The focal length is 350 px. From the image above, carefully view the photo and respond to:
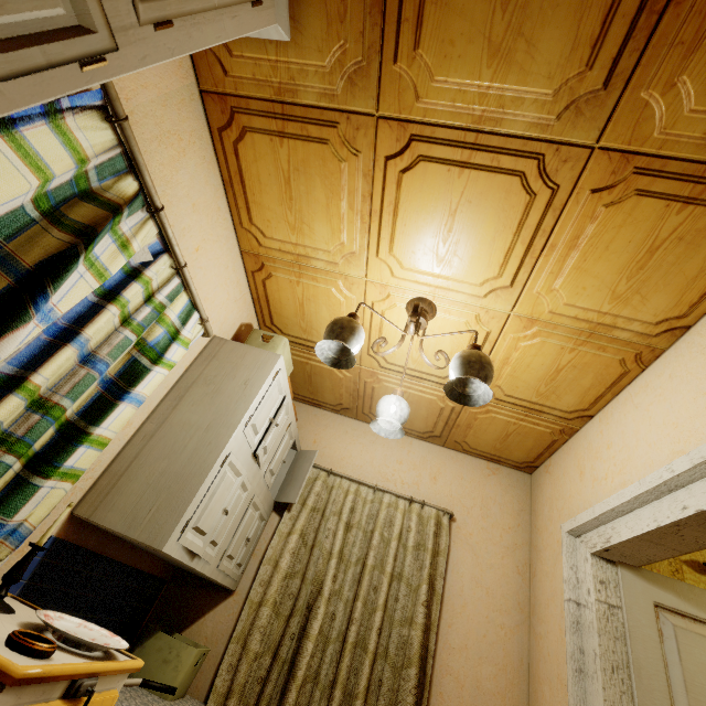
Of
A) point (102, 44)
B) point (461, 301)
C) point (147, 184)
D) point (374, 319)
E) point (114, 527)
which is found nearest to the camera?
point (102, 44)

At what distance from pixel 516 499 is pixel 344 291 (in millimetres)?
2250

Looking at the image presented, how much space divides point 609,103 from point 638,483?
1.59m

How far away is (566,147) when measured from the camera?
1.32 meters

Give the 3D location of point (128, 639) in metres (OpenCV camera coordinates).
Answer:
(-1.40, 1.78, 2.20)

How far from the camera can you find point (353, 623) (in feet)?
7.50

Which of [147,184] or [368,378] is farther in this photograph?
[368,378]

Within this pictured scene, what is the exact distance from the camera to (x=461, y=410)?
2727 millimetres

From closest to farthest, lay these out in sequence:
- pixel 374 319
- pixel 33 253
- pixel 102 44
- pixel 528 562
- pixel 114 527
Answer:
pixel 102 44
pixel 33 253
pixel 114 527
pixel 374 319
pixel 528 562

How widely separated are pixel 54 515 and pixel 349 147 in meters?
2.01

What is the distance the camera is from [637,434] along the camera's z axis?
184cm

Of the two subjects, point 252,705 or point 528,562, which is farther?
point 528,562

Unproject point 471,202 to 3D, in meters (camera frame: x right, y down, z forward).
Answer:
(0.53, -0.67, 1.58)

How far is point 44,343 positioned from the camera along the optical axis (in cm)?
121

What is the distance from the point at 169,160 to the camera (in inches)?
61.0

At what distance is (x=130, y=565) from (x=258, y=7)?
268 cm

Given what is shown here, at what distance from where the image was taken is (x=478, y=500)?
2.92 m

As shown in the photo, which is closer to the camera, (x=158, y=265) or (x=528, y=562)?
(x=158, y=265)

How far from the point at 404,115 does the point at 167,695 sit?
3.05 meters

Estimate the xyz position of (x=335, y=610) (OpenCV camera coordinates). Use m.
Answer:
(-0.11, 1.72, 2.36)

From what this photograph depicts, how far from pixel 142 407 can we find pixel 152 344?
0.38m

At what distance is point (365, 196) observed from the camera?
1717 millimetres

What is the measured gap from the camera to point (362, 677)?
6.96ft
